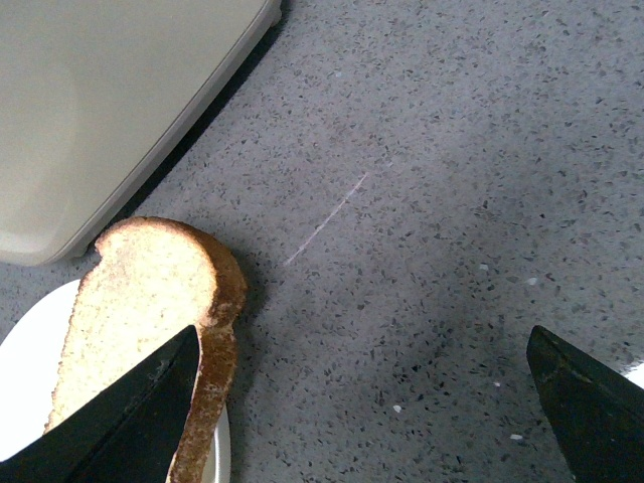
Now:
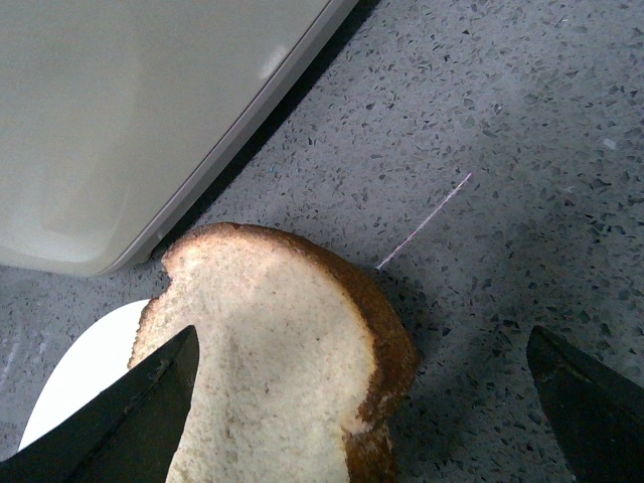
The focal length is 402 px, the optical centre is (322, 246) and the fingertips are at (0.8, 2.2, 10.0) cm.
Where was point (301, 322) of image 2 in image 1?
[182, 271]
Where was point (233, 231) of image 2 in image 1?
[143, 222]
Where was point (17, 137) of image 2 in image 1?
out of view
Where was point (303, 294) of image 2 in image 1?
[183, 255]
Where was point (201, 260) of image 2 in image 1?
[123, 242]
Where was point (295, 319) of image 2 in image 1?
[178, 270]
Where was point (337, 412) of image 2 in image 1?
[199, 317]
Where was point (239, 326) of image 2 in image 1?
[147, 280]
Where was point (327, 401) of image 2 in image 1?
[194, 313]
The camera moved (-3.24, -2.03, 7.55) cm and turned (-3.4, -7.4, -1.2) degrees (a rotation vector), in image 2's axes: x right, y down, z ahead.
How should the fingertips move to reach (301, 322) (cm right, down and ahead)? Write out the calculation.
Same point in image 1: (182, 271)
Lens distortion: small
With the camera's turn undone = (182, 271) rotated by (3.4, 7.4, 1.2) degrees = (238, 244)
Disparity in y = 244 - 322 = -78 px
Pixels from centre = 244 - 246 = -2 px
Depth = (focal length * move down - pixels from centre * move ahead) / disparity = (402 * (-2.03) - (-2) * 7.55) / (-78) = (-816.06 - (-15.1)) / (-78) = -800.96 / (-78) = 10.3 cm
Right of the camera = (x - centre x) * depth / focal length = (301 - 322) * 10.3 / 402 = -0.5 cm
Down from the camera = (y - centre y) * depth / focal length = (322 - 246) * 10.3 / 402 = 1.9 cm
Offset = (right, down, depth) - fingertips = (-0.5, 1.9, 10.3) - (0.8, 2.2, 10.0) = (-1.3, -0.3, 0.3) cm
Would the fingertips close on that exact spot? yes
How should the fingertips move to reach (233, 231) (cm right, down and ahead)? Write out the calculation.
Same point in image 1: (143, 222)
Lens distortion: small
With the camera's turn undone = (143, 222) rotated by (3.4, 7.4, 1.2) degrees = (202, 197)
Disparity in y = 197 - 231 = -34 px
Pixels from centre = 197 - 246 = -49 px
Depth = (focal length * move down - pixels from centre * move ahead) / disparity = (402 * (-2.03) - (-49) * 7.55) / (-34) = (-816.06 - (-369.95)) / (-34) = -446.11 / (-34) = 13.1 cm
Right of the camera = (x - centre x) * depth / focal length = (233 - 322) * 13.1 / 402 = -2.9 cm
Down from the camera = (y - centre y) * depth / focal length = (231 - 246) * 13.1 / 402 = -0.5 cm
Offset = (right, down, depth) - fingertips = (-2.9, -0.5, 13.1) - (0.8, 2.2, 10.0) = (-3.7, -2.7, 3.1) cm
Would the fingertips close on that exact spot? no
